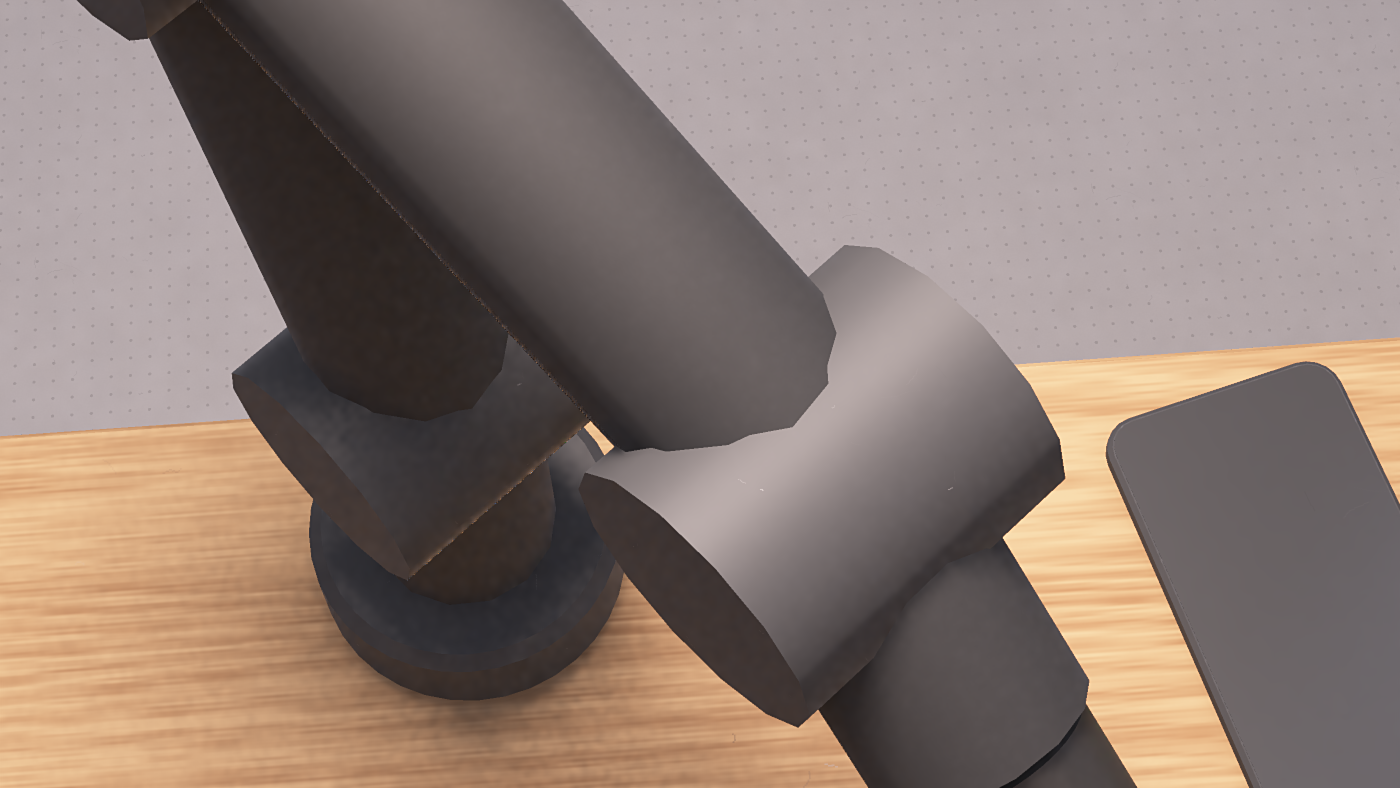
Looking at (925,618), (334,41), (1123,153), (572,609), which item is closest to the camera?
(334,41)

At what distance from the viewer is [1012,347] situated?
1.752 meters

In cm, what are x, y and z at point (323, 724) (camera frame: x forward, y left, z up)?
(87.5, 11.3, -10.0)

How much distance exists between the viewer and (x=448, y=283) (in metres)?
0.701

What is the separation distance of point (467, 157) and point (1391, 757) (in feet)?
1.338

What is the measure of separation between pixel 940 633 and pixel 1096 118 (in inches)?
48.84

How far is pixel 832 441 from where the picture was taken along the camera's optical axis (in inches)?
23.35

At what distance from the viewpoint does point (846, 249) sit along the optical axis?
2.067 feet

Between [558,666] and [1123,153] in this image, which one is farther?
[1123,153]

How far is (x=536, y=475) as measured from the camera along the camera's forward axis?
0.808 m

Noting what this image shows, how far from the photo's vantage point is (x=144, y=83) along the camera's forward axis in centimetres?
183.8

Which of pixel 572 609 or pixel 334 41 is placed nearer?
pixel 334 41

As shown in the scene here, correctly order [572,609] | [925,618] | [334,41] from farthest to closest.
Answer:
[572,609] > [925,618] > [334,41]

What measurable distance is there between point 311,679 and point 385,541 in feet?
0.464

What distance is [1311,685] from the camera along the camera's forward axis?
0.866 metres

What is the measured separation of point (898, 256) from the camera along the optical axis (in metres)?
1.778

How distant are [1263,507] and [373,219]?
0.342 metres

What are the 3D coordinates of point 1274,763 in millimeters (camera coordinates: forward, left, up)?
(856, -169, -109)

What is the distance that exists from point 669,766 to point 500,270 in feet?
1.035

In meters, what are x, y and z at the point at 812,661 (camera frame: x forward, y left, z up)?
(0.593, -0.023, -0.055)

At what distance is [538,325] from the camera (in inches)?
23.29

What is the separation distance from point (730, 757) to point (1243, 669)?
6.12 inches

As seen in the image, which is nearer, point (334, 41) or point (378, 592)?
point (334, 41)
